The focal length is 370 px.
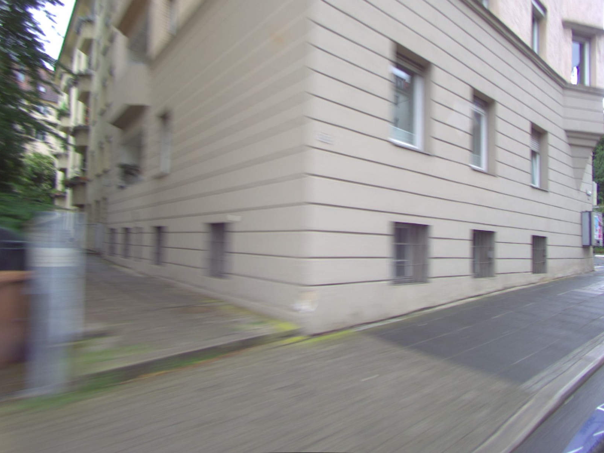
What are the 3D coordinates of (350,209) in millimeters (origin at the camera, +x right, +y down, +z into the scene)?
(666, -223, 5128)

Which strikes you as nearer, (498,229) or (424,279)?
(424,279)

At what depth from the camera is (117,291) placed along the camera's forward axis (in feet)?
24.2

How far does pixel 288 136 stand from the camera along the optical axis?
5057mm

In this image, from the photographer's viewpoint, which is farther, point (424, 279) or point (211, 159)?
point (211, 159)

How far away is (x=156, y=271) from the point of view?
9.07 metres

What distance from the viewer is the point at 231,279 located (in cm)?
612

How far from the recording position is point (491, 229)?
7.75 m

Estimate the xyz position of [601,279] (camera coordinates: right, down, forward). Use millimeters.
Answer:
(7694, 1316, 9527)

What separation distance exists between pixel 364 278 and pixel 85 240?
1673 cm

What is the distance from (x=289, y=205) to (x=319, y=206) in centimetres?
43

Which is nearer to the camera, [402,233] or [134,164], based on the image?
[402,233]

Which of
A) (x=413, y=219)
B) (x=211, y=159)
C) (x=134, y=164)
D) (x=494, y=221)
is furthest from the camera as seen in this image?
(x=134, y=164)

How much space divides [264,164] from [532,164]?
7.28 metres

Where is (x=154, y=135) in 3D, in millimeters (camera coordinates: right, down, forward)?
(-3857, -2281, 9805)

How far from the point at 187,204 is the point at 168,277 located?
178 cm

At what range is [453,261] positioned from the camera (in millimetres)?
6721

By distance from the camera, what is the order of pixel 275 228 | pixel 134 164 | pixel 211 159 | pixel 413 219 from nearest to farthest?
pixel 275 228
pixel 413 219
pixel 211 159
pixel 134 164

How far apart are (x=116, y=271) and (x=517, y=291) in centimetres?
988

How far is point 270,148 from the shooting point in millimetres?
5392

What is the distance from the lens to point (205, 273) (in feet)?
23.0

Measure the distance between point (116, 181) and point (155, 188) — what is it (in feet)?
14.0

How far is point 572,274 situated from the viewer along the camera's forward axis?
10500 millimetres
